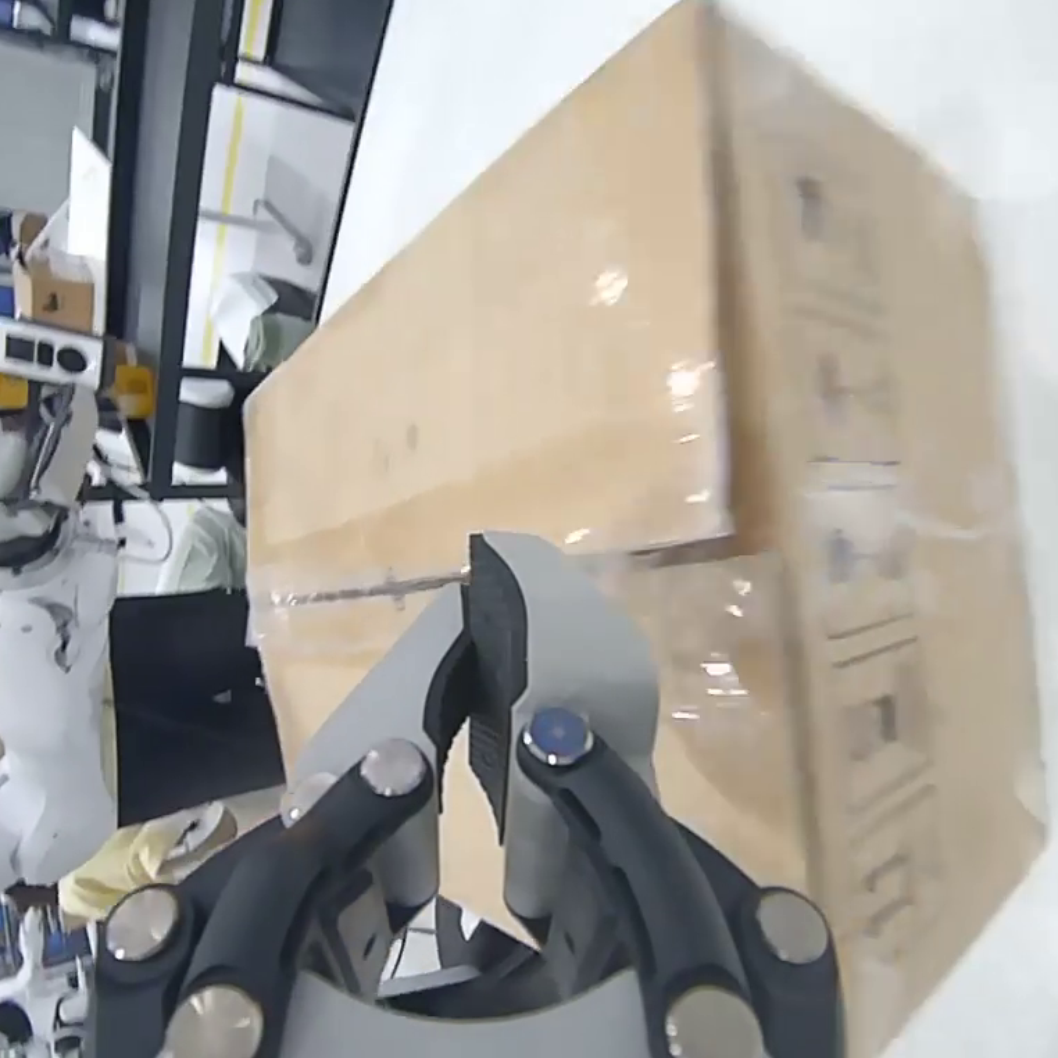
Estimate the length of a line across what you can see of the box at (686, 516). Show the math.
Real span ~ 31.0 cm
Edges: (371, 281), (1042, 782)
Span in the image = sqrt((1042 - 371)**2 + (782 - 281)**2) = 837 px
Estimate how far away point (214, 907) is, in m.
0.069
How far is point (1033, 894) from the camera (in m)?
0.235
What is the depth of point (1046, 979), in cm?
23.2
